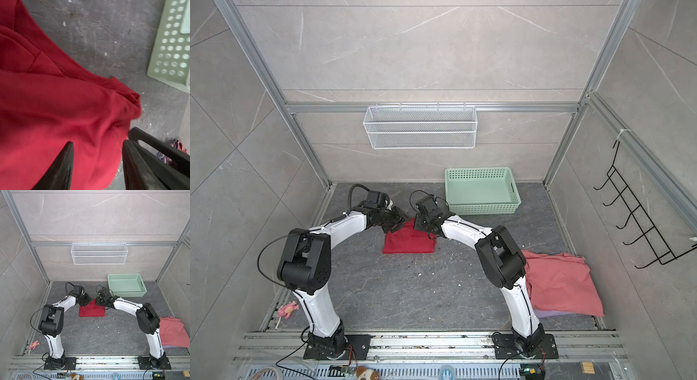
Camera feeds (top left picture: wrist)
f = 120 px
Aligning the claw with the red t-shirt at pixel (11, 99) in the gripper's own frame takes 7.5 cm to the left and 2.8 cm up.
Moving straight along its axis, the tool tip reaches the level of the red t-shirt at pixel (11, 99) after 2.5 cm.
